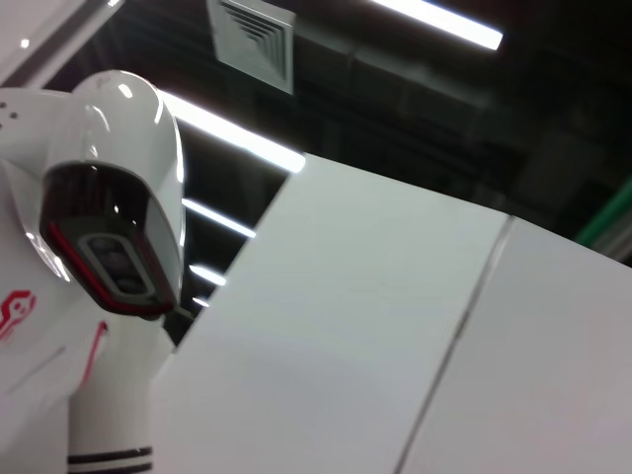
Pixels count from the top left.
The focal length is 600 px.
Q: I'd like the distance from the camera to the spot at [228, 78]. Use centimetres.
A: 375.3 centimetres, roughly.
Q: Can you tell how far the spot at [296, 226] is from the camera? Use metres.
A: Roughly 1.031 metres.
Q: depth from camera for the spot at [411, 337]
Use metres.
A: It's about 0.924 metres away.
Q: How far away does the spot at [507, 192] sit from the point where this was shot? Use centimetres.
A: The camera is 345.8 centimetres from the spot at [507, 192].
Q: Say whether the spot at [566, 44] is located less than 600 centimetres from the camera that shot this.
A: yes
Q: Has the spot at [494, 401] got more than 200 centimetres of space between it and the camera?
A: no
